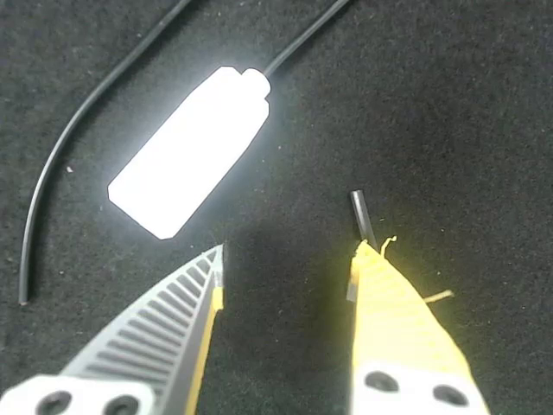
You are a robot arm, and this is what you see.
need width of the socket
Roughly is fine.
2 cm
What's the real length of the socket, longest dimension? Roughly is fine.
6 cm
